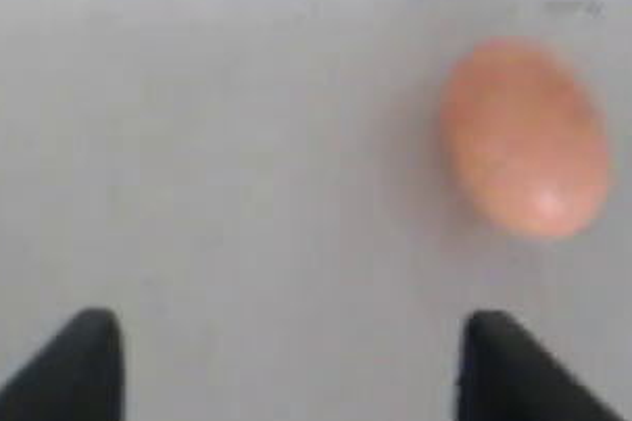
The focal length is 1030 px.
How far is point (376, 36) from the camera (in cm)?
30.9
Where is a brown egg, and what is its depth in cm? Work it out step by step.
Position in the image: (526, 142)
Edge pixels: (461, 60), (590, 221)
Size in pixels = sqrt((590 - 461)^2 + (221 - 60)^2) = 206 px
Real size ≈ 5.7 cm
Depth = focal length * real size / size in pixels = 1030 * 5.7 / 206 = 28.5 cm
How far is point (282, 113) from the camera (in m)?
0.292
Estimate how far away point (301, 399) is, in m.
0.276
